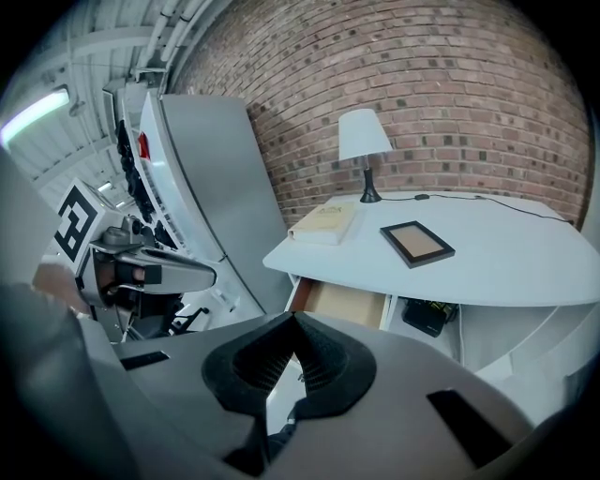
Q1. Which object lies further away from the lens, point [313, 119] or point [414, 140]?
A1. point [313, 119]

Q2. Who's closer to the camera, point [234, 312] or point [367, 127]?
A2. point [367, 127]

Q3. Quick one: depth of point [425, 254] in cm?
A3. 22.6 cm

Q4. camera-to-point [324, 216] minus camera-to-point [415, 292] in cm?
A4. 25.9 cm

Q5. Please give distance of point [425, 254] from point [234, 312]. Give it in cm.
A5. 140.8 cm

Q6. In three-dimensional space, how far apart are point [367, 127] and point [324, 216] in cm?
A6. 36.1 cm

Q7. distance from point [313, 119] to point [414, 140] in cm?
A7. 50.1 cm

